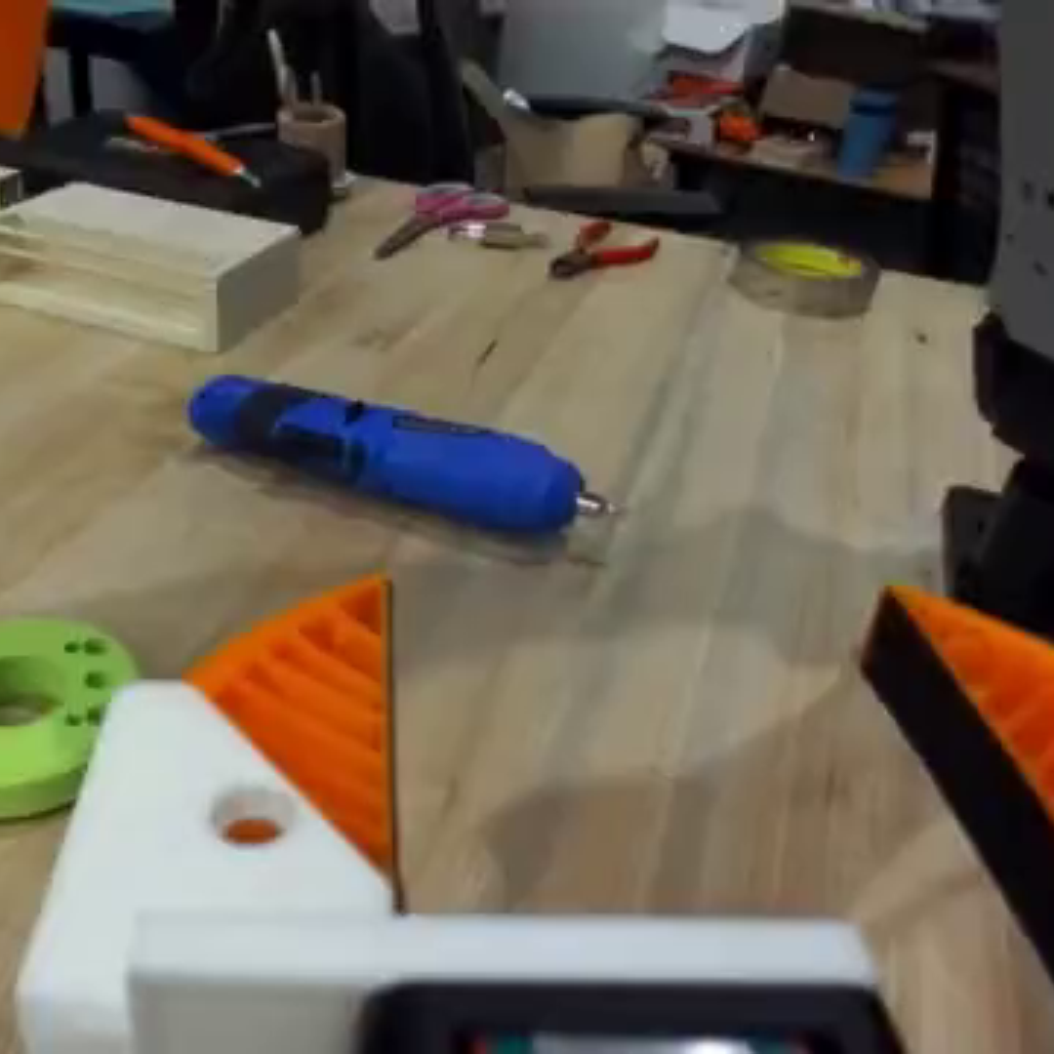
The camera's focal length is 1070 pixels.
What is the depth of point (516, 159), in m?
1.690
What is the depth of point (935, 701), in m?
0.183
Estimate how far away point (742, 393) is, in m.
0.667
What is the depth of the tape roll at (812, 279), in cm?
78.0
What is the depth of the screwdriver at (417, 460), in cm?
54.4
